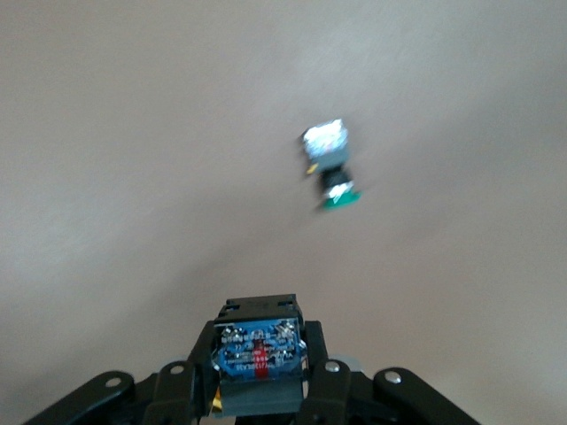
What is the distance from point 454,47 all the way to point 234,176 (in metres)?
0.246

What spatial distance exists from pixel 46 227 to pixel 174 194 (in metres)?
0.136

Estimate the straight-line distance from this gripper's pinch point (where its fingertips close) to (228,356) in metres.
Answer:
0.031

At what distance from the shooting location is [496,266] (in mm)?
374

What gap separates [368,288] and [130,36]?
34.3cm

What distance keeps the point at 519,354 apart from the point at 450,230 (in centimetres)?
18.1

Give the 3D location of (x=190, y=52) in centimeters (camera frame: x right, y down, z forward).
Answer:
(-8.9, -15.0, 31.8)

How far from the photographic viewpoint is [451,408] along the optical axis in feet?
0.305

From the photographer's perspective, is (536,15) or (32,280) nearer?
(536,15)

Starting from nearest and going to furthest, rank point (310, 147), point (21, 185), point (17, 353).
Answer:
point (310, 147) → point (21, 185) → point (17, 353)

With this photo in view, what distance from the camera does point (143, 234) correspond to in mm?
351

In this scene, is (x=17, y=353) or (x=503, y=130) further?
(x=17, y=353)

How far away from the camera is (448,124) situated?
34.0 centimetres

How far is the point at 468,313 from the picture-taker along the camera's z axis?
384mm

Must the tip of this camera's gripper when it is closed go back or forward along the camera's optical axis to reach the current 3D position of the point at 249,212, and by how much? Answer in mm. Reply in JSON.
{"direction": "forward", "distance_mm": 187}

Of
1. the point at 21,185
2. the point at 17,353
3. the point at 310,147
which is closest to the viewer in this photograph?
the point at 310,147

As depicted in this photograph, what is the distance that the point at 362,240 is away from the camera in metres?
0.361

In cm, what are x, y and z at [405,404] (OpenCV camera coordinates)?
(3.4, 5.4, 9.5)

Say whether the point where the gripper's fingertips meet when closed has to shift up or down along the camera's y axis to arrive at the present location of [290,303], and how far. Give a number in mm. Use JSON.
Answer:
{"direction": "up", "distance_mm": 20}

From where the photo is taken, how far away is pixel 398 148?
1.126 ft

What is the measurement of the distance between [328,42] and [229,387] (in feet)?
0.990

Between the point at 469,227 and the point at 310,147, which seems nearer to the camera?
the point at 310,147

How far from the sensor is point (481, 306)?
1.258ft

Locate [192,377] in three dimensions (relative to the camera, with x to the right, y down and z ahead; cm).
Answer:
(-3.1, 5.4, 11.3)

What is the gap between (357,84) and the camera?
329mm

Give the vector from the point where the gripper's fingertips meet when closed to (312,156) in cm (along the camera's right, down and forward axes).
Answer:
(3.5, -11.2, 15.0)

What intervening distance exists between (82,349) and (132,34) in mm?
331
